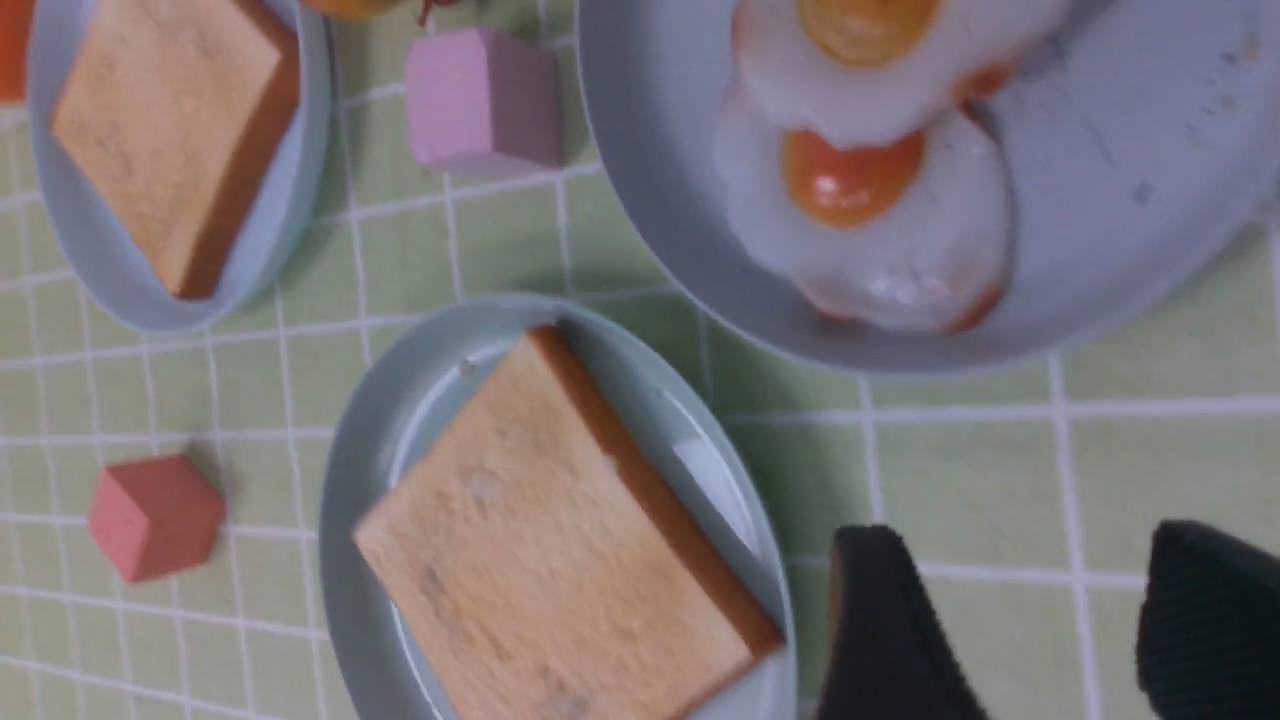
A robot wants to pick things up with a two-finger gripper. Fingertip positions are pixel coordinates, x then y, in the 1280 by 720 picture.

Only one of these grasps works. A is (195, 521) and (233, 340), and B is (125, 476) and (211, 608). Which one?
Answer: B

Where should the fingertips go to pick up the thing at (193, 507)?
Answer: [[168, 603], [205, 434]]

